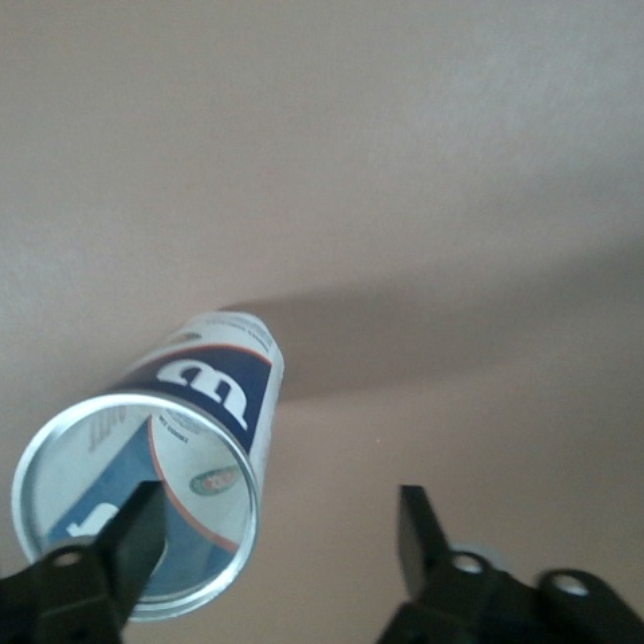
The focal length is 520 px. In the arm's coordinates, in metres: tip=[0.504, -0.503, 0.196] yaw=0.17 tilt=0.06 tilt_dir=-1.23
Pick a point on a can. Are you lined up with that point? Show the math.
Can: at (209, 419)
Going straight down, the gripper lands at: (296, 373)
Gap right in the image ≈ -0.020 m
Gap up in the image ≈ 0.035 m (measured in the arm's xy plane; from this camera angle, the point appears below the landing spot)
Image right, in the arm's axes = (cos(yaw), sin(yaw)) = (cos(0.17), sin(0.17)) = (0.986, 0.169)
Image up, in the arm's axes = (-sin(yaw), cos(yaw)) = (-0.169, 0.986)
Move = gap right × image right + gap up × image up = -0.020 × (0.986, 0.169) + 0.035 × (-0.169, 0.986) = (-0.026, 0.031) m
Target = tip + move = (0.504, -0.503) + (-0.026, 0.031) = (0.478, -0.472) m
Distance to move = √((-0.026)² + 0.031²) = 0.040 m
Lined up (within 0.02 m)? 0.040 ≥ 0.02, so no
